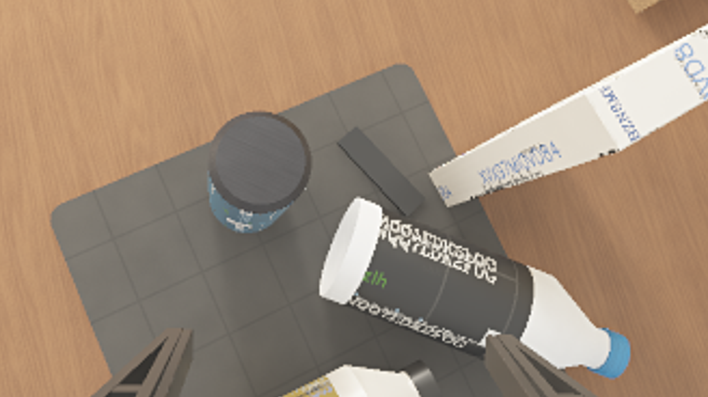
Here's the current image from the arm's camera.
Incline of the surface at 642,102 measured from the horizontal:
0 degrees
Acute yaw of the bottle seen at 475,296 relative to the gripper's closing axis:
20 degrees
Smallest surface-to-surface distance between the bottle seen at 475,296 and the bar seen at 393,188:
1.7 cm
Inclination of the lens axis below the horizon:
75 degrees
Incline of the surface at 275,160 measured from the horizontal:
0 degrees
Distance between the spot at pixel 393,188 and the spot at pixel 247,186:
17.3 cm
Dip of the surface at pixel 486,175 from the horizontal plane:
90 degrees
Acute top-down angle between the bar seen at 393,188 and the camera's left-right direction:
46 degrees
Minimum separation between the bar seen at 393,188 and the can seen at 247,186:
5.0 cm
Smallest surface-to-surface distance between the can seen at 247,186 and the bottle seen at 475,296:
4.2 cm
